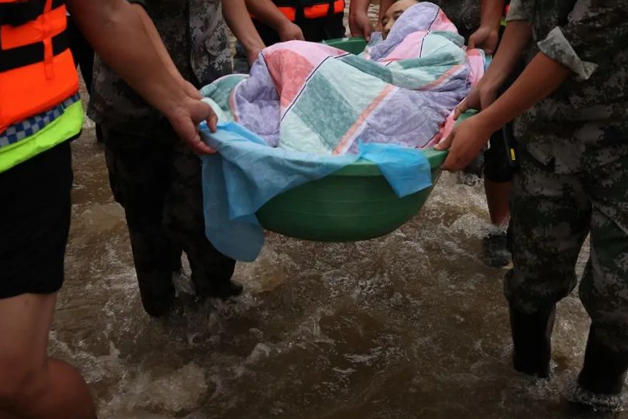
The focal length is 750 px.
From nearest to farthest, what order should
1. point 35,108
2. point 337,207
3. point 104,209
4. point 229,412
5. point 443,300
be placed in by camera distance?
1. point 35,108
2. point 337,207
3. point 229,412
4. point 443,300
5. point 104,209

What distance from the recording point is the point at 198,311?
3.35 meters

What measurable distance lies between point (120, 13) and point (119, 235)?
88.3 inches

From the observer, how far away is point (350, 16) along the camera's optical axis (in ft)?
14.2

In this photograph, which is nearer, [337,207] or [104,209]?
[337,207]

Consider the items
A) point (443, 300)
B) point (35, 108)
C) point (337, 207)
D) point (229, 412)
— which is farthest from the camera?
point (443, 300)

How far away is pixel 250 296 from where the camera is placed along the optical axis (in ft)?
11.6

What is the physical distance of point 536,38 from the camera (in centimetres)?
236

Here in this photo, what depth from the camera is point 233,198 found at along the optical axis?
236 cm

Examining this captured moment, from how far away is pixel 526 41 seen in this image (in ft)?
8.54

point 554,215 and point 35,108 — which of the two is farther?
point 554,215

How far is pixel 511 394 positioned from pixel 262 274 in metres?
1.41

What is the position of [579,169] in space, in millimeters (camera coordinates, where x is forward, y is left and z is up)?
(2319, -837, 125)

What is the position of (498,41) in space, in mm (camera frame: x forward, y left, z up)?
(3828, -956, 870)

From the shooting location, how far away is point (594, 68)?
2.09 m

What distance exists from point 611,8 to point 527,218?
0.78 metres

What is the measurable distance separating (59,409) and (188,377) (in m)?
0.85

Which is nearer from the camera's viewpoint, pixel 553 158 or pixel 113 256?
pixel 553 158

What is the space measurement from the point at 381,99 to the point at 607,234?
34.6 inches

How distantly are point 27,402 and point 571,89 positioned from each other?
179cm

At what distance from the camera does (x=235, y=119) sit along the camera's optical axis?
2649 millimetres

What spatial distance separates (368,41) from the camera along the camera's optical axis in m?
3.67

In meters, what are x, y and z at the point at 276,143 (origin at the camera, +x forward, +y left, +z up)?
(2.59, 0.13, 0.23)
